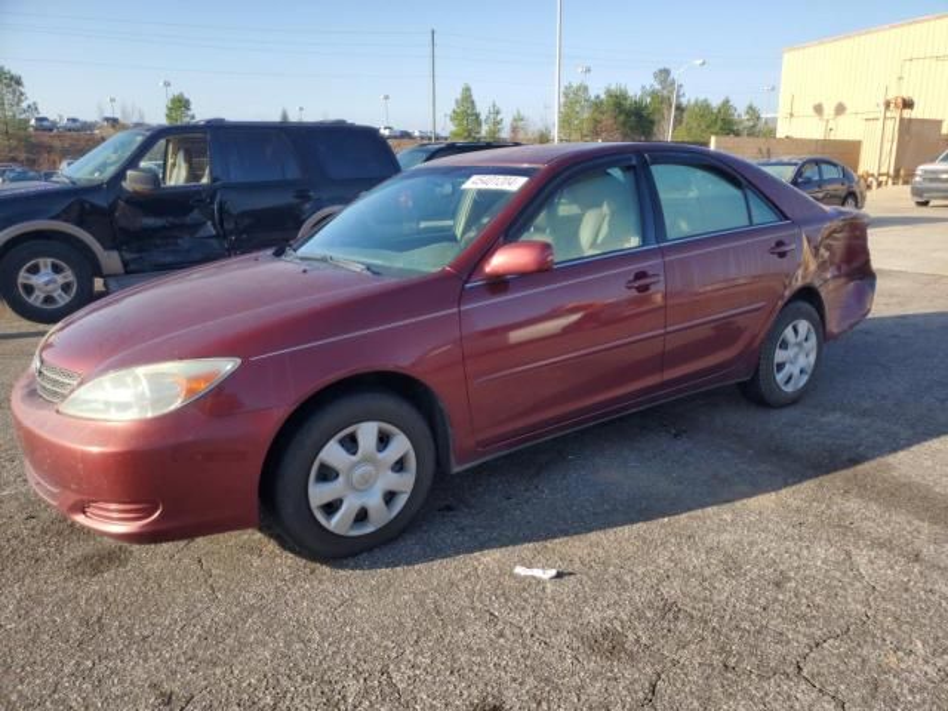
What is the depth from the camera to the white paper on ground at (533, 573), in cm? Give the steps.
Edges: (513, 571), (559, 575)
Real size across the view ≈ 18.3 cm
Size in pixels = √((559 − 513)² + (575 − 571)²) = 46 px
Focal length ≈ 740 px
Depth = focal length × real size / size in pixels = 740 × 18.3 / 46 = 294.4 cm
